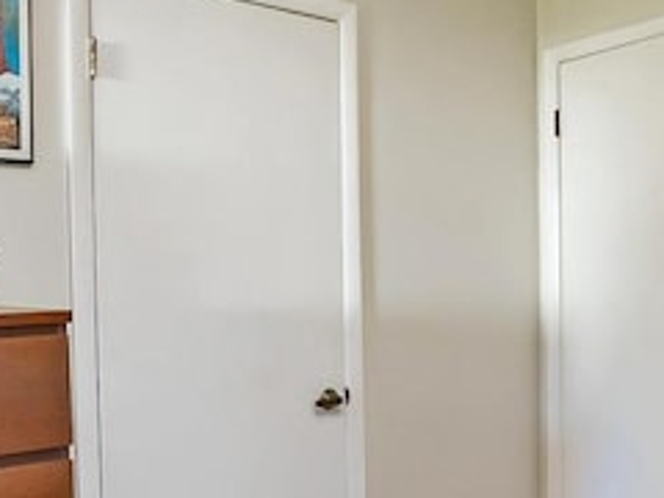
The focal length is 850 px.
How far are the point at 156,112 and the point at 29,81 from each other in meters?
0.33

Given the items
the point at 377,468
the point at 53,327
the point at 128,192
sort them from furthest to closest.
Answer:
the point at 377,468 → the point at 128,192 → the point at 53,327

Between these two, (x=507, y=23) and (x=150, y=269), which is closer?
(x=150, y=269)

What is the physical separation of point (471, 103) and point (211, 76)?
1004 mm

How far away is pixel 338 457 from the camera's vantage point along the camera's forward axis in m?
2.62

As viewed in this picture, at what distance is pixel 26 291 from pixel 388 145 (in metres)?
1.21

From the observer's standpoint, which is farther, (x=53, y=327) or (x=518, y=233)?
(x=518, y=233)

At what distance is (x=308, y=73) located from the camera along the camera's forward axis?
257cm

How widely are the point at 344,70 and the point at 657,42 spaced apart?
1.05 m

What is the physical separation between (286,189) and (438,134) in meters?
0.64

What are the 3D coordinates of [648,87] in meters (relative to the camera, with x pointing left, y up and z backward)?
(-1.06, 0.54, -2.79)

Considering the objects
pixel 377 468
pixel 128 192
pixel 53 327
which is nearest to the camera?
pixel 53 327

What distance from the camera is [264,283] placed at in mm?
2473

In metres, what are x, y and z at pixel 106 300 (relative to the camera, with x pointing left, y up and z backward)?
(0.56, -0.13, -2.20)

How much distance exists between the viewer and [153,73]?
7.50 ft

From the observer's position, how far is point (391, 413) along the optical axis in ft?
8.98

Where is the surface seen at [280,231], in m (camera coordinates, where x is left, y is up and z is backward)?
(0.14, 0.05, -2.50)

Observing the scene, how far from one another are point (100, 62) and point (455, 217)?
50.3 inches

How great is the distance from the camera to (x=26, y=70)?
2.09 meters

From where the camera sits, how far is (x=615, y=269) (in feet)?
9.47

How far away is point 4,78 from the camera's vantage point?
206cm

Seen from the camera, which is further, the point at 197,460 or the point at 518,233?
the point at 518,233

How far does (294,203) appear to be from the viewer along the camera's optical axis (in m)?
2.53
